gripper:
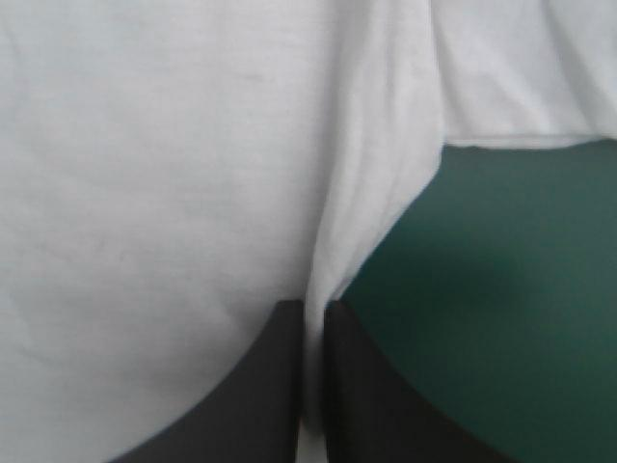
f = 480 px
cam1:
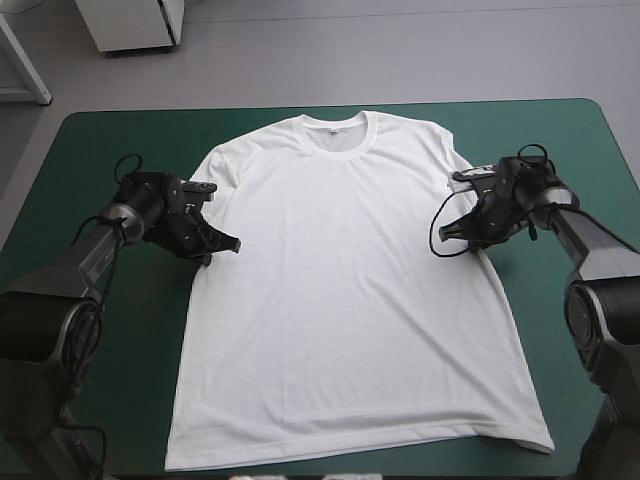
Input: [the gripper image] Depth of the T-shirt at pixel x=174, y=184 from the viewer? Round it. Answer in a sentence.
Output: The depth is 12 centimetres.
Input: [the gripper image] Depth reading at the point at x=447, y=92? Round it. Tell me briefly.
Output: 11 centimetres, roughly.
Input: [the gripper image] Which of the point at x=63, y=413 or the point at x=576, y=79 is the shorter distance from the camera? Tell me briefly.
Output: the point at x=576, y=79
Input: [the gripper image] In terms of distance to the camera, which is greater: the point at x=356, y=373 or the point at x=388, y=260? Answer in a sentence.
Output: My answer is the point at x=388, y=260.
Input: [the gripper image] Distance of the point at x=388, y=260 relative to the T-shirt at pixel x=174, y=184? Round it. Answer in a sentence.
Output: It comes to 6 centimetres.
